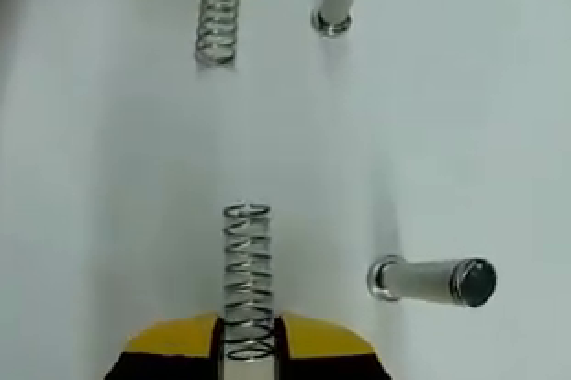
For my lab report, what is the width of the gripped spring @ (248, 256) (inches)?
0.6 in
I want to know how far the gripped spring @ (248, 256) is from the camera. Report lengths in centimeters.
12.8 cm
